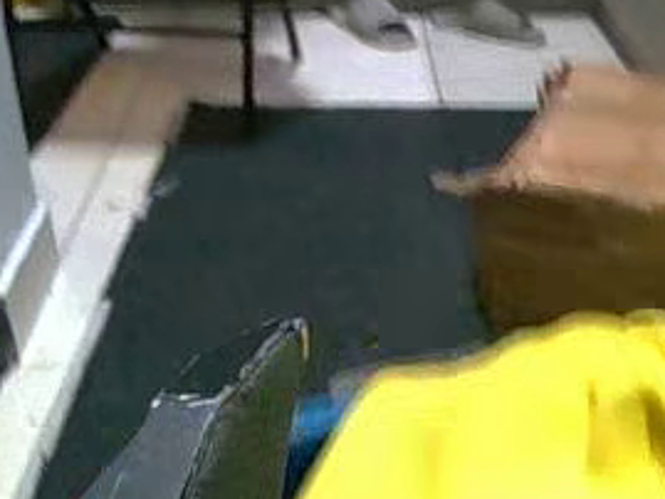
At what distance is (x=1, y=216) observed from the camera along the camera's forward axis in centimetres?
119.2

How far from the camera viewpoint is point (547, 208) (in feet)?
3.747

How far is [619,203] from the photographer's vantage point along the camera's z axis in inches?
43.41

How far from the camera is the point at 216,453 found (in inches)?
3.42

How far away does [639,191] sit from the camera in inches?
43.71

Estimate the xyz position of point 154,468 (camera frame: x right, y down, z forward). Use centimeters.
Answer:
(-1.4, 1.8, 8.5)

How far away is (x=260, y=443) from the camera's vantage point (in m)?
0.098

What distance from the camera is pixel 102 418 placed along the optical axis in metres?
1.125

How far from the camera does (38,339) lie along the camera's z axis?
1.252 meters

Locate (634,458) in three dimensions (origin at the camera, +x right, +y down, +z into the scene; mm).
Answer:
(82, 57, 268)

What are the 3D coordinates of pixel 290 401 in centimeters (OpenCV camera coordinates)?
(-0.4, 1.6, 10.8)

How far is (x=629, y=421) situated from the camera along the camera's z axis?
0.277 metres
